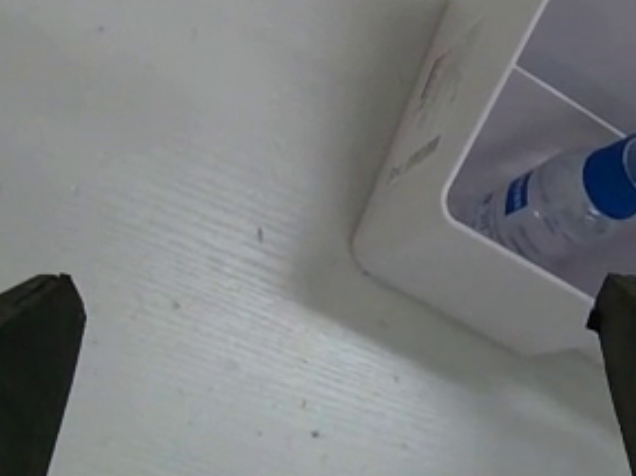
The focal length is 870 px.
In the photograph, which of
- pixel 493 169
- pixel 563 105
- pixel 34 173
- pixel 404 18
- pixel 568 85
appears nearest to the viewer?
pixel 563 105

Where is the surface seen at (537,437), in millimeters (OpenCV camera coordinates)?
(86, 78, 339)

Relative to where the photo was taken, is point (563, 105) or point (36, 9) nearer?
point (563, 105)

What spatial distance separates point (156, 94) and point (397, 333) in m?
0.125

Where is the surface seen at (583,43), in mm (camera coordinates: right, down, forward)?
(98, -71, 310)

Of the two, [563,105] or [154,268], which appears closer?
[563,105]

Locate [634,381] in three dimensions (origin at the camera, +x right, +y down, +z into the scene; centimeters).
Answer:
(4.8, 2.2, 12.9)

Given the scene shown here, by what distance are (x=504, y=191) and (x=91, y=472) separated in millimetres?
160

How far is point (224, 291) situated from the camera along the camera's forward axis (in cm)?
30.5

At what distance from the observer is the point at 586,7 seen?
0.964 feet

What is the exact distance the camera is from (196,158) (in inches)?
12.31

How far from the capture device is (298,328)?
0.312m

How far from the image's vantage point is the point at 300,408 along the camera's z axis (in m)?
0.305

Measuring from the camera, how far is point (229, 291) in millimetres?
306

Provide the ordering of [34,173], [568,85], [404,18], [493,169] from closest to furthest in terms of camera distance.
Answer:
[34,173]
[493,169]
[568,85]
[404,18]

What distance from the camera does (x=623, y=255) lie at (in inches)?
12.53

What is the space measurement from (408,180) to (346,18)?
9.2 centimetres

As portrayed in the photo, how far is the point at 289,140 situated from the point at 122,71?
0.065 m

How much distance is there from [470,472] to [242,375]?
95mm

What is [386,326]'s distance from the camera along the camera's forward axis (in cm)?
32.5

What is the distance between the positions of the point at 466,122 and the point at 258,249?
0.090 m

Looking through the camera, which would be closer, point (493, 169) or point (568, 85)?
point (493, 169)

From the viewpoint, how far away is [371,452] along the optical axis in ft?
1.020
